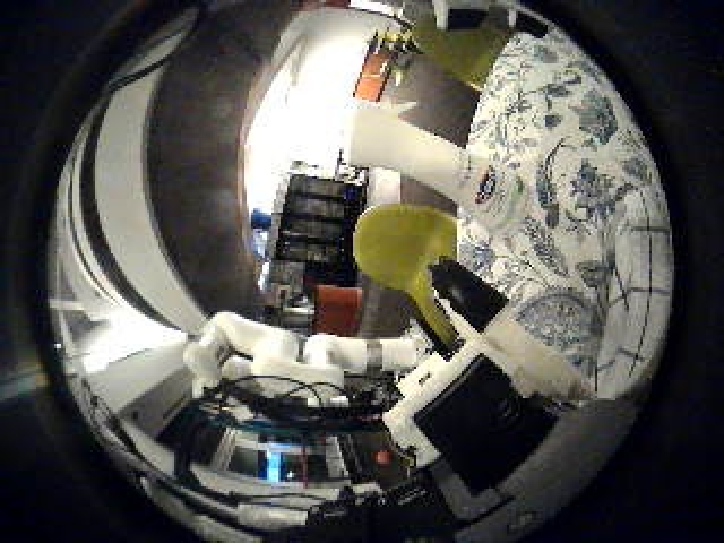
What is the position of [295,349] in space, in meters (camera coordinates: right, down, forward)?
(-0.149, 0.189, 0.360)

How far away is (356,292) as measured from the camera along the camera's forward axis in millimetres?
2904

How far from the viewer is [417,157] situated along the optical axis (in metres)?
0.13

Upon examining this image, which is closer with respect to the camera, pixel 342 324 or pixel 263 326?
pixel 263 326

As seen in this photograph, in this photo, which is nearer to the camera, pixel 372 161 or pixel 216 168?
pixel 372 161

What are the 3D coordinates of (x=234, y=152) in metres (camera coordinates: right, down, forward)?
(-1.772, -1.624, 1.774)

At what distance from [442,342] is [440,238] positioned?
54.6 cm

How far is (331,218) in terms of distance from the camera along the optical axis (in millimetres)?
3610

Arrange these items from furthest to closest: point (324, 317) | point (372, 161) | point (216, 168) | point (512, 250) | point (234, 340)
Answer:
point (324, 317) > point (216, 168) > point (234, 340) > point (512, 250) > point (372, 161)

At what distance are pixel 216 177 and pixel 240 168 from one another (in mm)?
662

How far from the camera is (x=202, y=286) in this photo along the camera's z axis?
1740 millimetres

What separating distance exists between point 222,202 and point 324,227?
2.06m

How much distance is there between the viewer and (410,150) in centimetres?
12.7

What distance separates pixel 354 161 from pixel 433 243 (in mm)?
810

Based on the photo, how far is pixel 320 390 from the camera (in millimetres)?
296

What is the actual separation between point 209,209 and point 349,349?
2436mm

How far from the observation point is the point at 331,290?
276.1 cm

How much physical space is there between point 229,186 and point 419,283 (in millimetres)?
2758

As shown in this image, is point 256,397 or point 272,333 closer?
point 256,397

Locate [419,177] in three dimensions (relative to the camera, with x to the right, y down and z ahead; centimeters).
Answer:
(5.9, -8.9, 15.3)

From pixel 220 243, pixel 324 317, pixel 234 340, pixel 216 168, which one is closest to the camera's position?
pixel 234 340

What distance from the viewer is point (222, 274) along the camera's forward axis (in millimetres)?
2254

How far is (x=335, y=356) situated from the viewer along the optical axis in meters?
0.39
